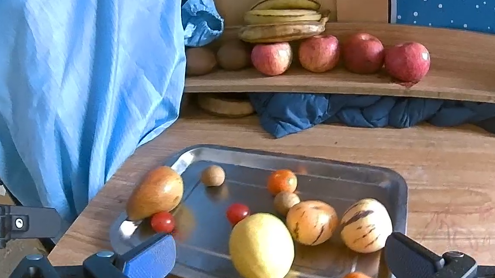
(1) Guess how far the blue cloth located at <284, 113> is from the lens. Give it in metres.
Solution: 0.487 metres.
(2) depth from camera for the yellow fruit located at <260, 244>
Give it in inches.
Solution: 10.2 inches.
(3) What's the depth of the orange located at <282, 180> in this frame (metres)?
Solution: 0.366 metres.
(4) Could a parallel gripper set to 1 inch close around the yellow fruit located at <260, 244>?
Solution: No.
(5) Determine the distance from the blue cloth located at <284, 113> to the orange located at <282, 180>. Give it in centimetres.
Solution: 15.2 centimetres.
